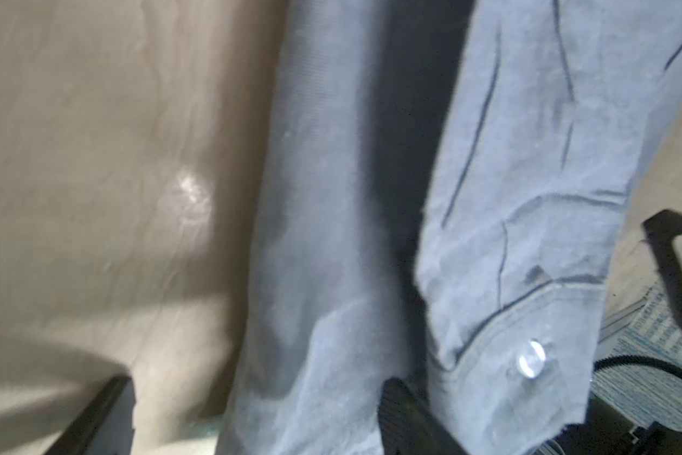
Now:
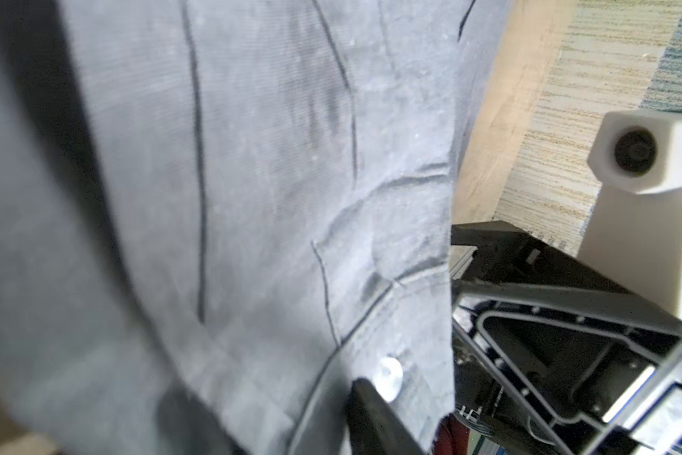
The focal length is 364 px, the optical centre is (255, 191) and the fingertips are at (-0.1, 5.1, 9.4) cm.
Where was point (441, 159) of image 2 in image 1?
[617, 188]
